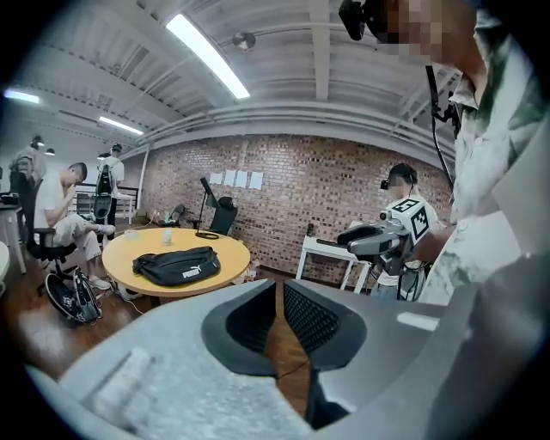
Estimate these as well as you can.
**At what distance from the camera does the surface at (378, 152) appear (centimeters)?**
Roughly 166.6 cm from the viewpoint.

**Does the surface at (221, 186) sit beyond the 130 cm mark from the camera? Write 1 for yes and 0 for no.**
1

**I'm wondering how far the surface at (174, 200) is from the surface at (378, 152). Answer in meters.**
Around 4.395 m, point to point.

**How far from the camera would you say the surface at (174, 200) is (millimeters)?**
2748 mm.

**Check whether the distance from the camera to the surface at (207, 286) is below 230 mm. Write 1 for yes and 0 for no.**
0

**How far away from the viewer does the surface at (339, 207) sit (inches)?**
Approximately 73.8 in.

